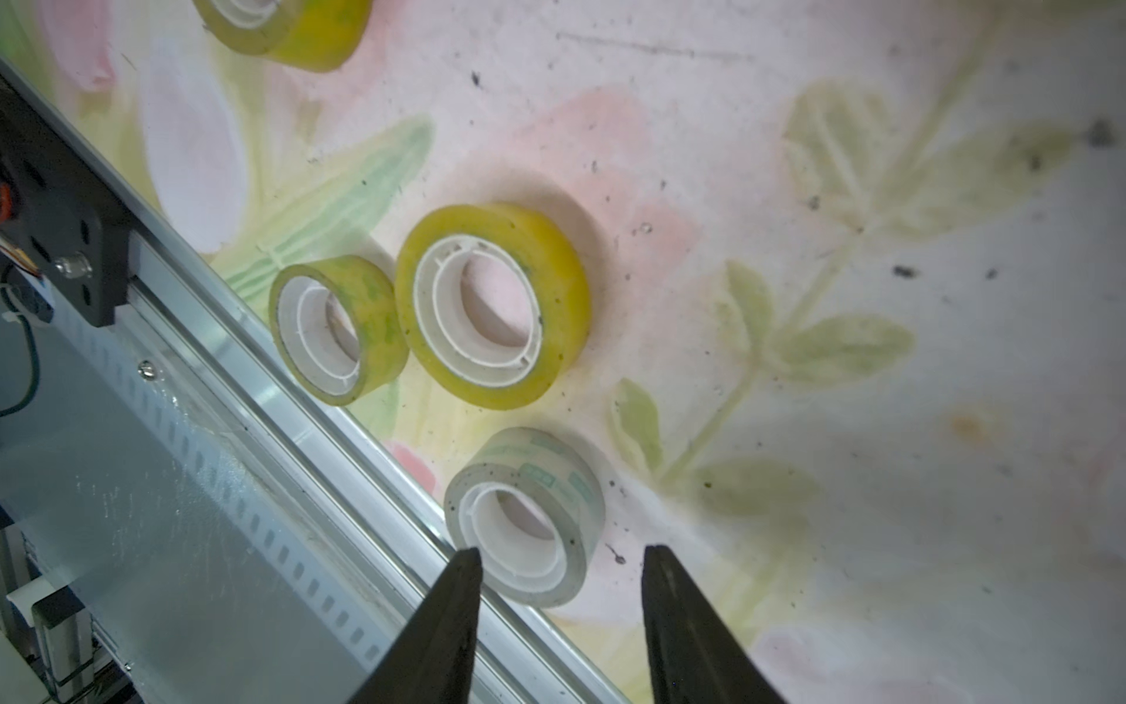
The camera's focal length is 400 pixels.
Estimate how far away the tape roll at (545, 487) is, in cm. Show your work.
Physical size ≈ 4.1 cm
Opposite edges: (470, 461), (586, 568)
Size in the image = √((586 − 470)² + (568 − 461)²) = 158 px
Distance from the camera = focal length × physical size ÷ size in the image = 400 × 4.1 ÷ 158 = 10.4 cm
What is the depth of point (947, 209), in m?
0.070
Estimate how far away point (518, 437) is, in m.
0.119
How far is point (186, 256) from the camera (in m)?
0.166
